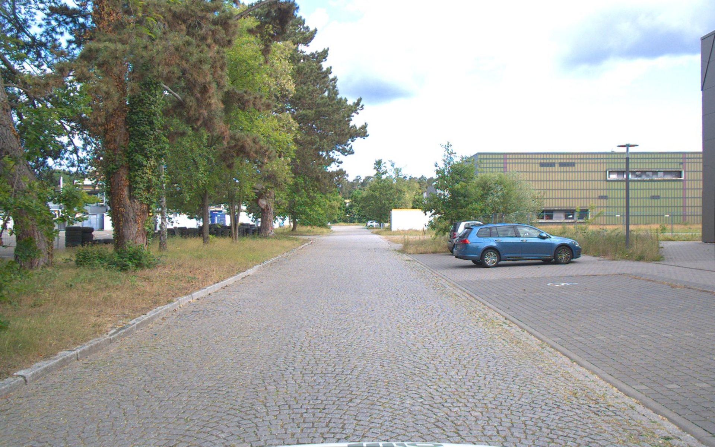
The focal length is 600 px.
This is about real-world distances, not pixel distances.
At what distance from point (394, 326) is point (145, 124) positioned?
31.4 feet

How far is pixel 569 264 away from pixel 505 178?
53799mm

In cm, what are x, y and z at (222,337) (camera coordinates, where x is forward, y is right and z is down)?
(830, -194, 155)

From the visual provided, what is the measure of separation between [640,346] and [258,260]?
16.6 metres

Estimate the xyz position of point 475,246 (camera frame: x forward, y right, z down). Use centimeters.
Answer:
(2121, 396, 89)

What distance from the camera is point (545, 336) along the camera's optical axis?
8826 millimetres

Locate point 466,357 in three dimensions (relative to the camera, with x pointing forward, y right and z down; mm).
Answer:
(7001, 1199, 1531)

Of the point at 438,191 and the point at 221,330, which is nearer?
the point at 221,330

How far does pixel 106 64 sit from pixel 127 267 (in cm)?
534

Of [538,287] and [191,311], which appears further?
[538,287]

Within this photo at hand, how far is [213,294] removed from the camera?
45.4 ft

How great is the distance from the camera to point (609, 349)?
7711 millimetres

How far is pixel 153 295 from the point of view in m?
11.5

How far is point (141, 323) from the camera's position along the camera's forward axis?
31.0ft

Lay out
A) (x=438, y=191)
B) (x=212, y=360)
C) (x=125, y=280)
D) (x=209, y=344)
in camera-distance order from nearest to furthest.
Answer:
1. (x=212, y=360)
2. (x=209, y=344)
3. (x=125, y=280)
4. (x=438, y=191)

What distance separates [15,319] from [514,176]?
66.6 meters

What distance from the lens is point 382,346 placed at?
753 cm

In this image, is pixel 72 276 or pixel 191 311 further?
pixel 72 276

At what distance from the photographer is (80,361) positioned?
23.7 ft

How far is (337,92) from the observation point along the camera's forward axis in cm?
3603

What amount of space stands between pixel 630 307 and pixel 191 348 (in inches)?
316

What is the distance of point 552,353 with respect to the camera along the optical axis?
24.9ft

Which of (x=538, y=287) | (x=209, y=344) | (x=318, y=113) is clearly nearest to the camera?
(x=209, y=344)
